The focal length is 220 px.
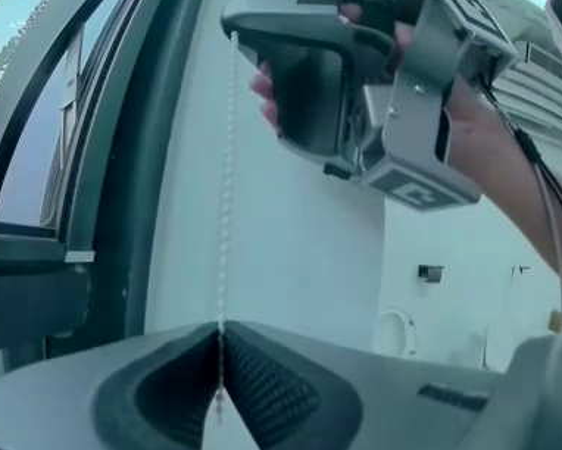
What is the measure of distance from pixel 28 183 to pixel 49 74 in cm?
18.0

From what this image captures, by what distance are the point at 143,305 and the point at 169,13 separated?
0.39m

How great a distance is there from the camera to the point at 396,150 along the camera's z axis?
0.10 m

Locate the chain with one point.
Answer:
[224, 211]

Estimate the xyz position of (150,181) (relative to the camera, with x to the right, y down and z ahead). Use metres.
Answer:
(-0.130, -0.045, 0.195)

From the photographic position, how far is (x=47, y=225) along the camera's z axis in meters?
0.12

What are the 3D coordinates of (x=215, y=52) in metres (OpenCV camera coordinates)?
(-0.074, -0.231, 0.238)

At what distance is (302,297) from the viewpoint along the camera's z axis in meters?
0.21

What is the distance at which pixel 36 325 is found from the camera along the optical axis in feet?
0.34

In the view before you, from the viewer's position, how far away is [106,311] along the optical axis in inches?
6.57

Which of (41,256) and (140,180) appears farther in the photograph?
(140,180)

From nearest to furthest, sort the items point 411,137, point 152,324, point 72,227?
point 411,137
point 72,227
point 152,324

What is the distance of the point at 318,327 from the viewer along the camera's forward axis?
204mm

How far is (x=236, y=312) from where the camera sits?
0.20 metres

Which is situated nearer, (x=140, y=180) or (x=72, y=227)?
(x=72, y=227)

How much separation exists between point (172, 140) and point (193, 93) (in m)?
0.07

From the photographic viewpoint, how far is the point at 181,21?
20.8 cm

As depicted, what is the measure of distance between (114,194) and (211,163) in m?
0.11
